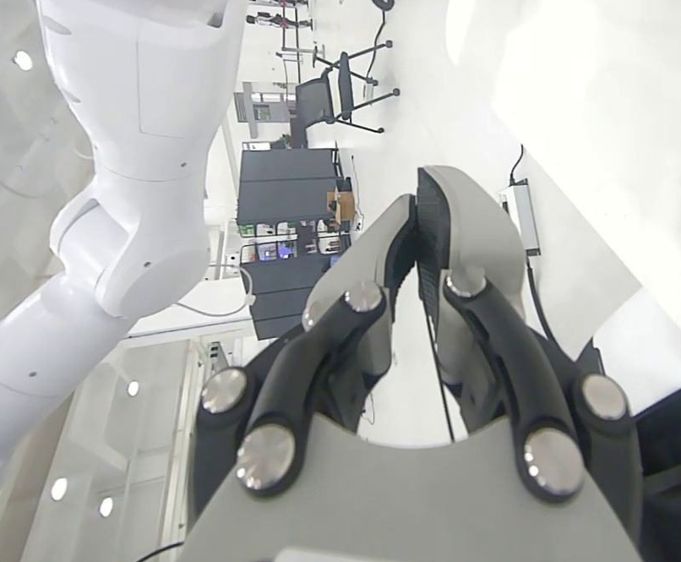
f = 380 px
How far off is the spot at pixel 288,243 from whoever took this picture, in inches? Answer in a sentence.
Seen from the camera, the spot at pixel 288,243 lies at a depth of 185.4 inches.
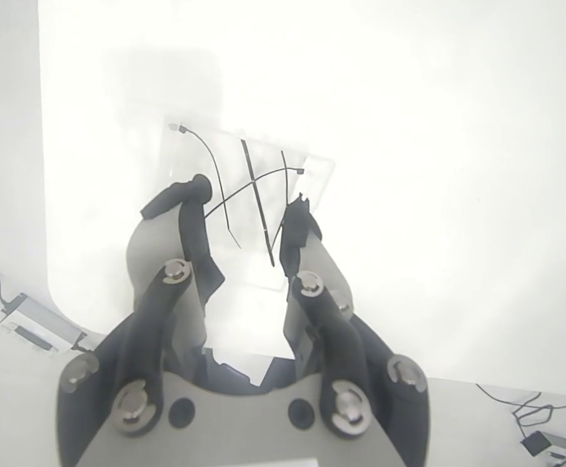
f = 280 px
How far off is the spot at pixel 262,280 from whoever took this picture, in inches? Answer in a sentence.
Seen from the camera, the spot at pixel 262,280 lies at a depth of 9.5 inches.
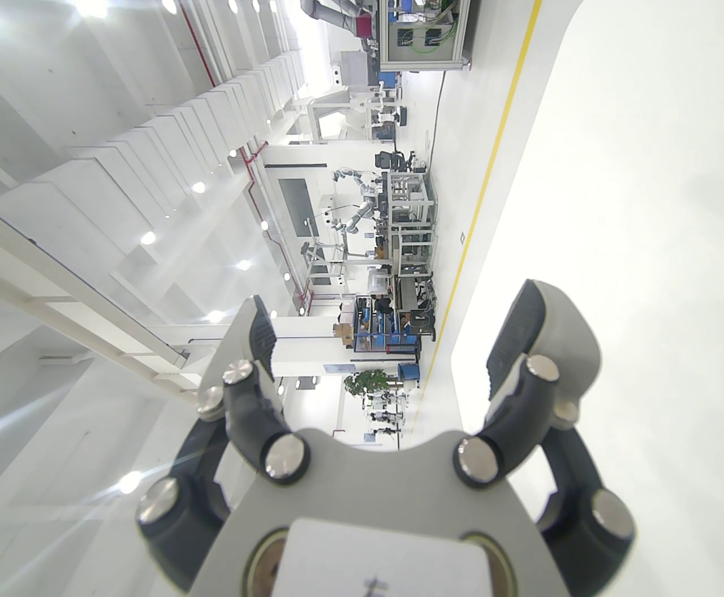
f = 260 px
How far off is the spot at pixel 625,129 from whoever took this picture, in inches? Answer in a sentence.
Seen from the camera, the spot at pixel 625,129 lies at a depth of 10.9 inches.
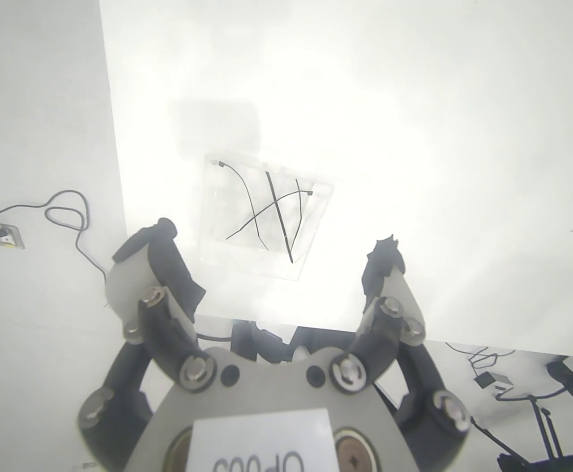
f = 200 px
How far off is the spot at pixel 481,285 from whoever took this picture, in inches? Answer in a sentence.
Seen from the camera, the spot at pixel 481,285 lies at a depth of 10.3 inches.
